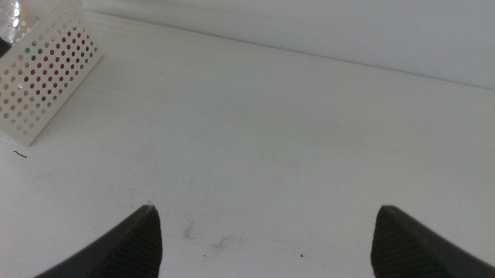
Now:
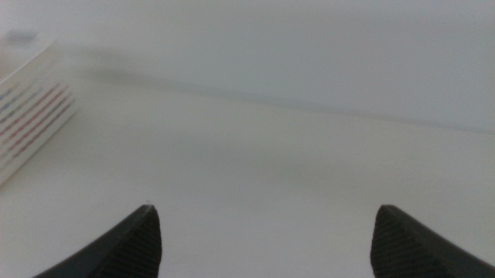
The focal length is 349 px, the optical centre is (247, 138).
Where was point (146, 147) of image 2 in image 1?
[191, 97]
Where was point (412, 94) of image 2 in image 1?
[476, 53]
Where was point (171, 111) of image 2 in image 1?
[213, 57]
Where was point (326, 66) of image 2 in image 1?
[384, 16]
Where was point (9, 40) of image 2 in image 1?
out of view
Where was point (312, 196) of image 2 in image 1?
[356, 157]
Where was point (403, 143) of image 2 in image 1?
[457, 103]
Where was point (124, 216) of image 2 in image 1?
[174, 168]
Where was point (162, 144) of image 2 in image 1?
[206, 94]
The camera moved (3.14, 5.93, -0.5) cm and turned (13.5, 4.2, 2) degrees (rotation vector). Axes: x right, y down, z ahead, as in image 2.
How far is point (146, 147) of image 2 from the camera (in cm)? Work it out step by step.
In image 1: (191, 97)
Lens distortion: small
Corrected for the turn = (191, 97) rotated by (-13.5, -4.2, -2) degrees = (164, 182)
Shift in y = 182 − 147 = 35 px
Pixels from centre = 182 − 138 = 44 px
Depth = (focal length × move down − pixels from centre × move ahead) / shift = (349 × 5.93 − 44 × (-0.5)) / 35 = (2069.57 − (-22)) / 35 = 2091.57 / 35 = 59.8 cm
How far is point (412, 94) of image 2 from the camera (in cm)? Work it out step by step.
In image 1: (476, 53)
Lens distortion: small
Corrected for the turn = (476, 53) rotated by (-13.5, -4.2, -2) degrees = (433, 132)
Shift in y = 132 − 94 = 38 px
Pixels from centre = 132 − 138 = -6 px
Depth = (focal length × move down − pixels from centre × move ahead) / shift = (349 × 5.93 − (-6) × (-0.5)) / 38 = (2069.57 − 3) / 38 = 2066.57 / 38 = 54.4 cm
